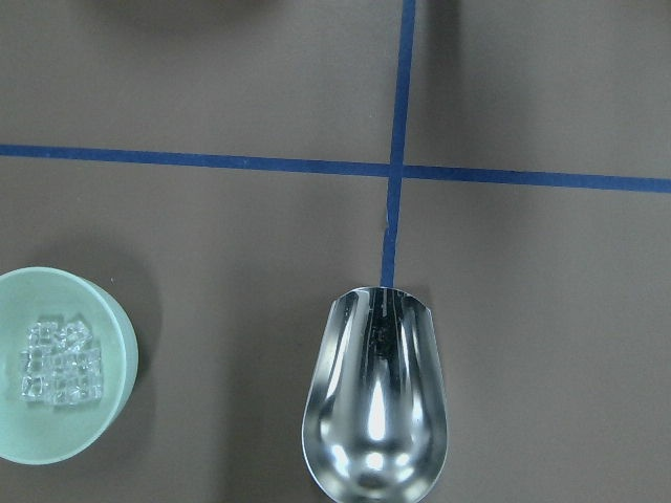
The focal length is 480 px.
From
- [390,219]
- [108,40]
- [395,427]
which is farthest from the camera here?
[108,40]

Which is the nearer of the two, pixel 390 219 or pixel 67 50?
pixel 390 219

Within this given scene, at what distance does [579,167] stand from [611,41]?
0.322ft

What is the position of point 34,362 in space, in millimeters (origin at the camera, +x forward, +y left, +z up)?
(391, 245, -91)

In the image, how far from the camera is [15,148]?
0.409 m

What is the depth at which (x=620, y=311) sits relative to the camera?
1.153ft

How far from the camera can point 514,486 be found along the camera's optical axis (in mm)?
352

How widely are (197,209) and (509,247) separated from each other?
0.244 meters

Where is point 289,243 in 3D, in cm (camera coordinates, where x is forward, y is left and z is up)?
(38.0, 3.7, 0.5)

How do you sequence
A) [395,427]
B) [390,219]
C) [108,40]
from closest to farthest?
[395,427] < [390,219] < [108,40]

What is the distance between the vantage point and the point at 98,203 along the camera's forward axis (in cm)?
39.8

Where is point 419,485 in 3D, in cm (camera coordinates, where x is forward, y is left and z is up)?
(33.5, -5.7, -16.3)

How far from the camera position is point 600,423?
349 millimetres

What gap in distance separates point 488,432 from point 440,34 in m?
0.304

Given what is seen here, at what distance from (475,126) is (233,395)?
0.279 metres

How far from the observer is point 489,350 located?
360 millimetres

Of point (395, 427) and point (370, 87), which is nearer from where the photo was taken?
point (395, 427)

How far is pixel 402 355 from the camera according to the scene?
348mm

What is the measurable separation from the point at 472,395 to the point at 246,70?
0.308 metres

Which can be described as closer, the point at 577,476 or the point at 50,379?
the point at 577,476

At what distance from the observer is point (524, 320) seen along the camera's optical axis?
35.8 cm

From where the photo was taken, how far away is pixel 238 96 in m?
0.390

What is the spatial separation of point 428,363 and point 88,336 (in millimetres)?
269
